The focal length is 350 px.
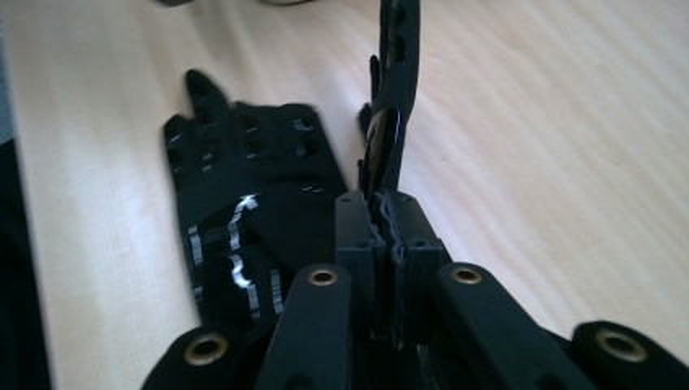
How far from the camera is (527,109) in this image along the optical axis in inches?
10.58

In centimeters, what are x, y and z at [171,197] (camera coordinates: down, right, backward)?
(0.2, -9.8, -20.0)

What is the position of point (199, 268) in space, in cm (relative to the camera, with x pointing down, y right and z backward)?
(3.7, -7.2, -17.4)

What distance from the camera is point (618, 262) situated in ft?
0.722

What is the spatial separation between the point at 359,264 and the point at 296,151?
0.458 feet

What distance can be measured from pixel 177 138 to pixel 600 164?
285 millimetres

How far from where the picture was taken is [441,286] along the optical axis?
0.070 metres

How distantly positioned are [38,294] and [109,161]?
7.7 cm

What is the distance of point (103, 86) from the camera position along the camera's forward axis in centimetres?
22.5

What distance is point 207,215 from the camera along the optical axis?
184 millimetres

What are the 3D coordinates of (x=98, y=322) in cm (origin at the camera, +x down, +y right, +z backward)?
(6.1, -11.8, -16.8)

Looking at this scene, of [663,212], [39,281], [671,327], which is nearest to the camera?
[39,281]

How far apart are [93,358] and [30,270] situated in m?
0.061

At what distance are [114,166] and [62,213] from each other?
1.40 inches

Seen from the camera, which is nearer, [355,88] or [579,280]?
[579,280]

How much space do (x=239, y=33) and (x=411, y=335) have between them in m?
0.256

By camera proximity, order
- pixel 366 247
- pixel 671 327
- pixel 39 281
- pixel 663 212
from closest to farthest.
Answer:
pixel 366 247, pixel 39 281, pixel 671 327, pixel 663 212

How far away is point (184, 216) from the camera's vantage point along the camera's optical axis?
0.181 metres

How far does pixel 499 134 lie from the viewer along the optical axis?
25.4 centimetres

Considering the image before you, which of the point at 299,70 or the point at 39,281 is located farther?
the point at 299,70

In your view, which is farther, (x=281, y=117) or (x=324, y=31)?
(x=324, y=31)

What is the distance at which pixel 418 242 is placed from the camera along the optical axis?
81 mm

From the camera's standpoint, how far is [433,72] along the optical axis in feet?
0.895
